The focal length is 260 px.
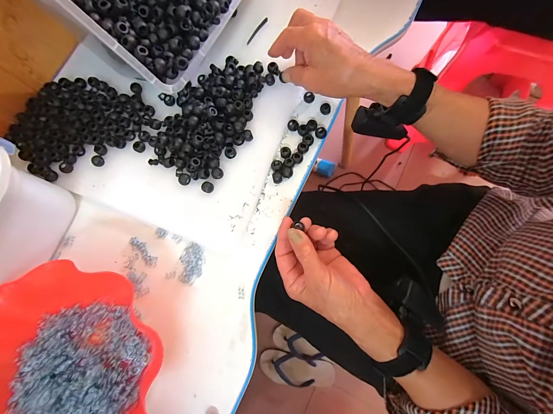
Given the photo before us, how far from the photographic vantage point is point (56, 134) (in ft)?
1.249

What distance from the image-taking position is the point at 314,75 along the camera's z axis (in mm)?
301

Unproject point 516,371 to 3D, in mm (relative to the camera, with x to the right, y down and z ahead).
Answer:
(235, 162, 259)

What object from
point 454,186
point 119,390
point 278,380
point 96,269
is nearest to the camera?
point 119,390

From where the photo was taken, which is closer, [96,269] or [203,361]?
[203,361]

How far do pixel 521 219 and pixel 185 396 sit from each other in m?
0.471

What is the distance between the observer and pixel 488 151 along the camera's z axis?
0.295 m

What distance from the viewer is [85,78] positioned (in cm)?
41.1

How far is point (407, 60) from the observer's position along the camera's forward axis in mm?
1040

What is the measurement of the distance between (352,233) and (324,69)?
24.4 cm

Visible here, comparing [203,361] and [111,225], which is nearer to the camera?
[203,361]

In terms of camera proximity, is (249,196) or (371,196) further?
(371,196)

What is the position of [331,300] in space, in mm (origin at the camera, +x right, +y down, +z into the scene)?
(57, 96, 272)

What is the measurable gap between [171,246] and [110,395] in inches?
6.71

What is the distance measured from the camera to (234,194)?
1.140ft

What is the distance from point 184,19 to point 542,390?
523 mm

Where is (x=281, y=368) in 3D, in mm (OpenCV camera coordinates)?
(15, 525, 857)

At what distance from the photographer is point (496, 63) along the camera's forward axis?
62.2cm

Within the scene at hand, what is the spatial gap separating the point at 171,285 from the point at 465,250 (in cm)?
37.5

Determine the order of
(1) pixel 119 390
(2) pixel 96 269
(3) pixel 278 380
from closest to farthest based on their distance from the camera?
(1) pixel 119 390, (2) pixel 96 269, (3) pixel 278 380

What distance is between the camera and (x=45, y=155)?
0.375m

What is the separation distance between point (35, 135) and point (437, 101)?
0.539m

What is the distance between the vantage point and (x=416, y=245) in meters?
0.377
